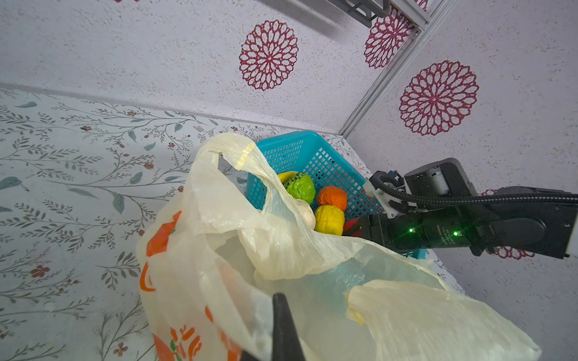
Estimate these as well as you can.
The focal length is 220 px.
distance camera to point (x=379, y=198): 409 millimetres
camera depth of point (x=435, y=205): 327 millimetres
point (x=508, y=208) range from camera: 284 millimetres
relative depth point (x=365, y=118) wrt point (x=71, y=9): 562 millimetres
depth at point (x=380, y=44): 727 millimetres
